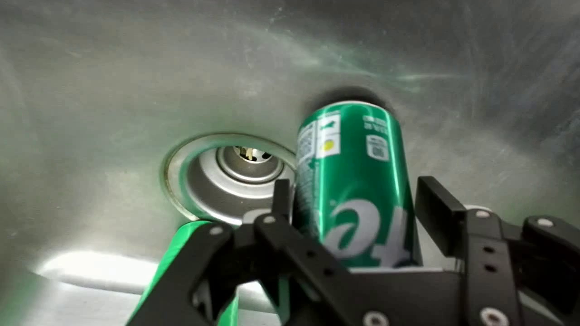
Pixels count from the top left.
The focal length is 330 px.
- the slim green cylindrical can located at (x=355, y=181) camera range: 14.1 cm
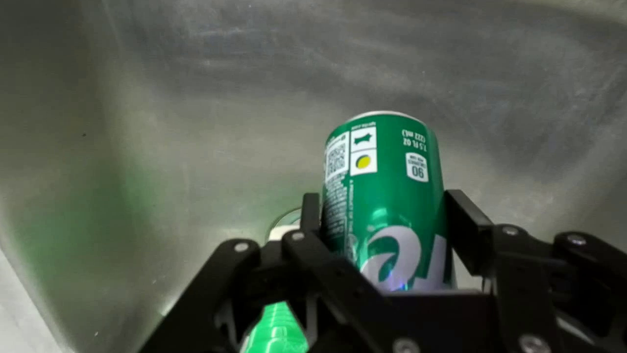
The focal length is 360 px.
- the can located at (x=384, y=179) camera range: 14.1 cm
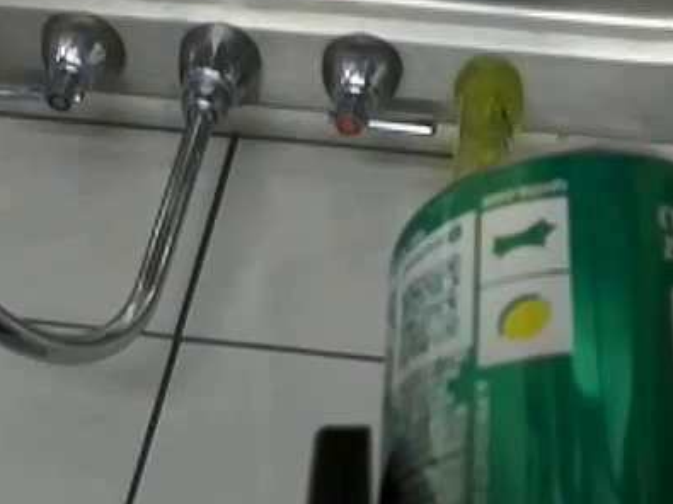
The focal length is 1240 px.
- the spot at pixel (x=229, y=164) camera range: 95.3 cm
